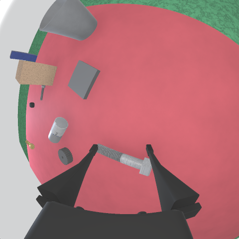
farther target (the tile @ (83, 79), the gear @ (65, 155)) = The gear
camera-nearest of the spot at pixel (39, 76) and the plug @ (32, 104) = The spot at pixel (39, 76)
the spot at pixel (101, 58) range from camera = 0.168 m
